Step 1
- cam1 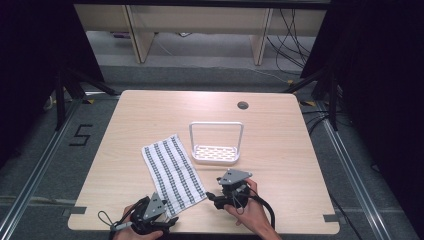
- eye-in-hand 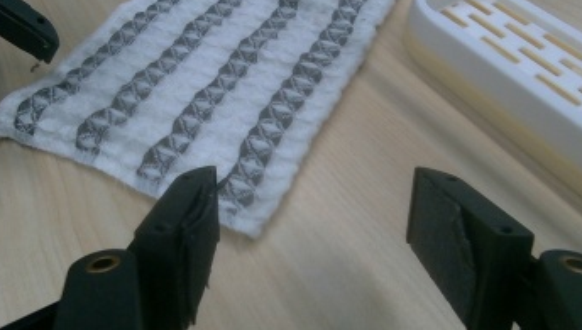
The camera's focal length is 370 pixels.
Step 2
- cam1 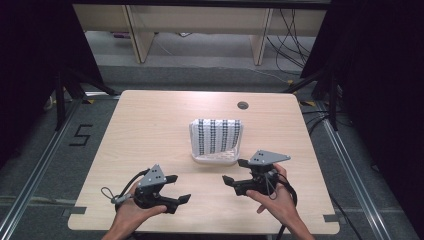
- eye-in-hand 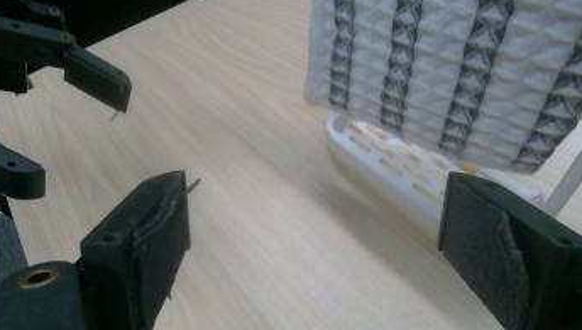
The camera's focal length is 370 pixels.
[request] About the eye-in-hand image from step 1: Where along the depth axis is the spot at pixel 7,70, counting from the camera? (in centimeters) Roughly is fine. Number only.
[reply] 19
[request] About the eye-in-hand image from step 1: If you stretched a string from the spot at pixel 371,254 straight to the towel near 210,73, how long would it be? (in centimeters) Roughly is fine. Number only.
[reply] 11
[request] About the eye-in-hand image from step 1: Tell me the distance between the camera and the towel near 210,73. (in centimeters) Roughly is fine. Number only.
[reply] 18
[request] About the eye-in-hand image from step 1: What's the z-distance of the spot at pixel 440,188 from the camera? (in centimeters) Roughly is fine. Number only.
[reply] 9
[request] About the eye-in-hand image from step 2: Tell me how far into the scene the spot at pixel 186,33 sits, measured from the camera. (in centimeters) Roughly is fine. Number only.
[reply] 46
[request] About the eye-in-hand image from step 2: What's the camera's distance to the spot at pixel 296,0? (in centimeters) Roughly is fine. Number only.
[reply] 48
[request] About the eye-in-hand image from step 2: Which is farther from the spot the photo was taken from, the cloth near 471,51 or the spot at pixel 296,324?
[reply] spot at pixel 296,324
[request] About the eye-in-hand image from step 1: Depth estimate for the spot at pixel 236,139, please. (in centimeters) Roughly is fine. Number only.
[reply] 16
